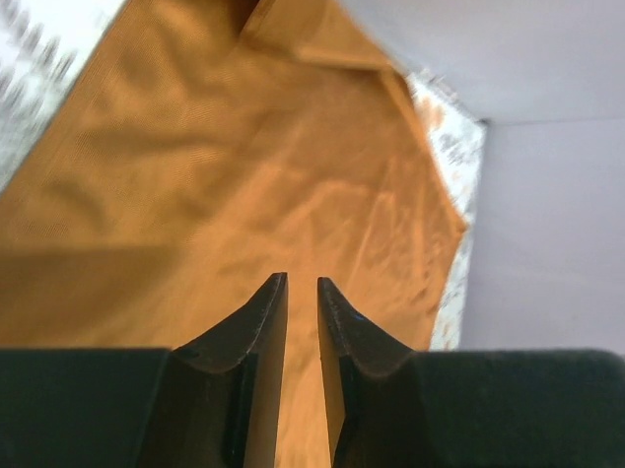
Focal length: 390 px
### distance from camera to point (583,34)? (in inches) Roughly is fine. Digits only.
13

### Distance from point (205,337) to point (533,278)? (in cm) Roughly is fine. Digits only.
66

